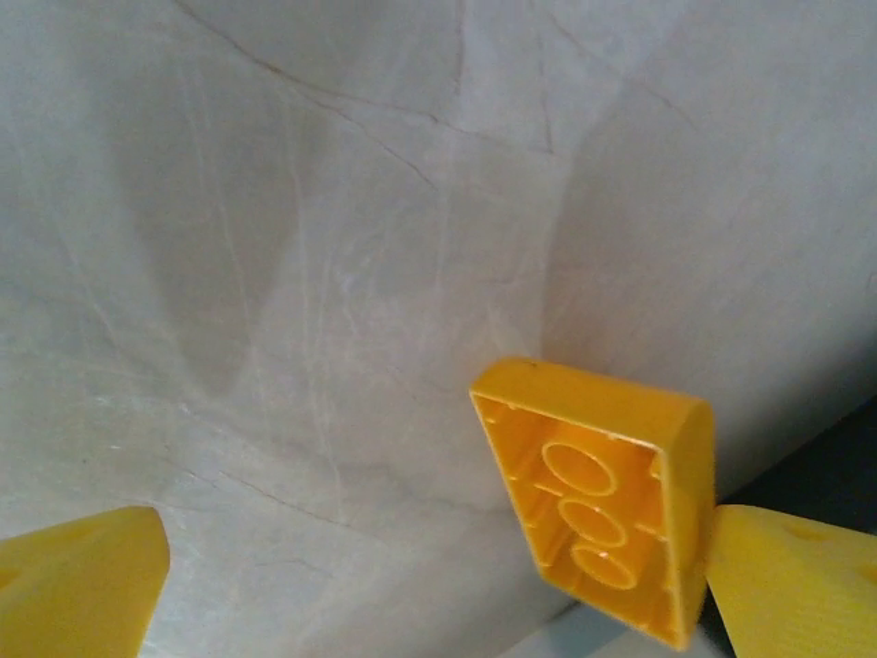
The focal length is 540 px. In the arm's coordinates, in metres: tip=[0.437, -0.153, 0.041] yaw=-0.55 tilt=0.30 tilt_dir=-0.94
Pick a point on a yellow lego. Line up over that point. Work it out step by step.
Yellow lego: pixel (603, 501)
Going straight down, the gripper lands at: (408, 456)
Gap right in the image: about 0.026 m
Gap up in the image: about 0.009 m (as if seen from straight overhead; perspective puts the point's pixel below the landing spot)
Image right, in the arm's axes = (cos(yaw), sin(yaw)) = (cos(-0.55), sin(-0.55)) = (0.853, -0.523)
Image up, in the arm's axes = (-sin(yaw), cos(yaw)) = (0.523, 0.853)
Move = gap right * image right + gap up * image up = 0.026 * (0.853, -0.523) + 0.009 * (0.523, 0.853) = (0.027, -0.006) m
New position = tip + move = (0.437, -0.153) + (0.027, -0.006) = (0.464, -0.159) m
Distance to move = sqrt(0.027^2 + (-0.006)^2) = 0.028 m
Lined up to begin with (within 0.02 m)? 0.028 >= 0.02, so no
